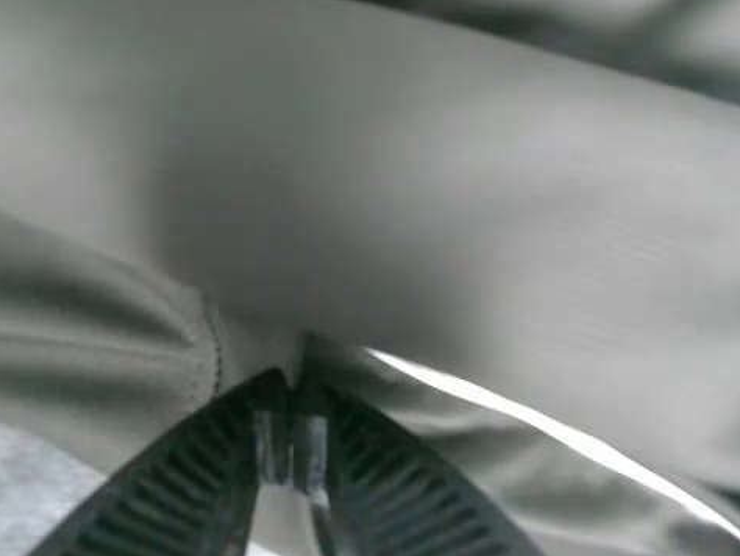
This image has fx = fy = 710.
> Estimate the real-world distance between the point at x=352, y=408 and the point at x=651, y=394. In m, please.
About 0.063 m, straight-line.
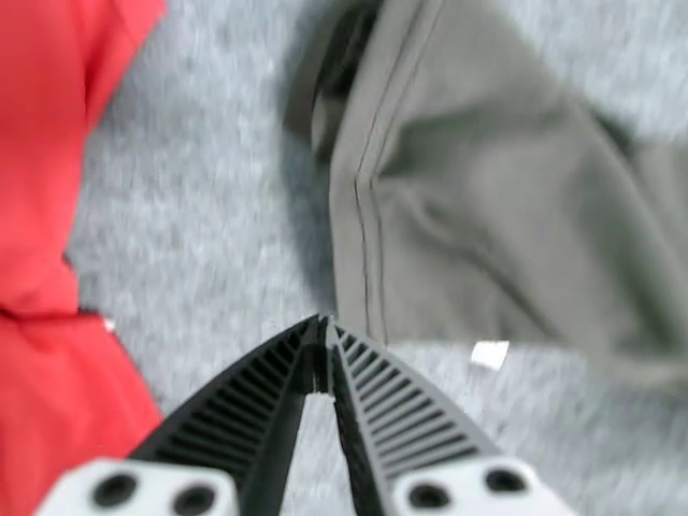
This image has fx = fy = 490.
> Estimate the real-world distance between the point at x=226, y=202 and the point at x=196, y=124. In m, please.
About 0.030 m, straight-line.
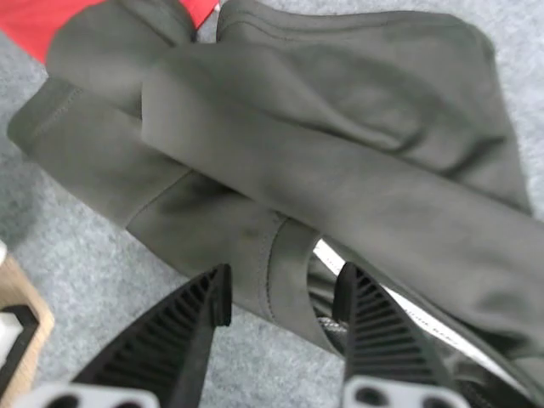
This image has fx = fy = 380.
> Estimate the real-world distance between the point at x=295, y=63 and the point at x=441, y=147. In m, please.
About 0.100 m, straight-line.
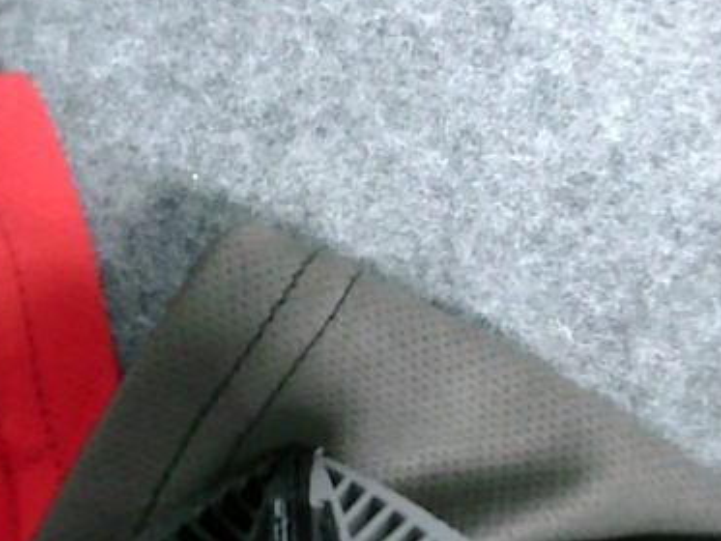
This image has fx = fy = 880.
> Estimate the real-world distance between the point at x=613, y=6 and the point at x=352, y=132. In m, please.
About 0.049 m, straight-line.
